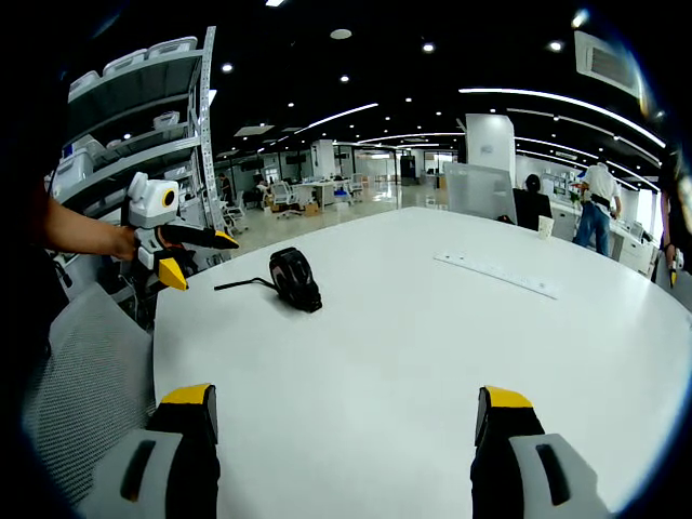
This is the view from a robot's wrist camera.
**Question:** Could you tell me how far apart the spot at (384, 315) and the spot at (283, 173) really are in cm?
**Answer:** 616

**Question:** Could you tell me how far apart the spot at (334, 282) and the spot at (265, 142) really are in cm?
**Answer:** 631

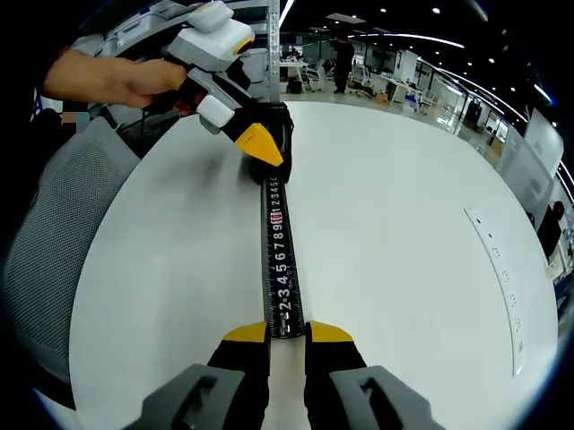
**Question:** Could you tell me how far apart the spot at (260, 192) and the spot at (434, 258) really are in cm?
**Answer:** 21

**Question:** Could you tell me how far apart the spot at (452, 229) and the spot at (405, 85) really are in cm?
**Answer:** 499

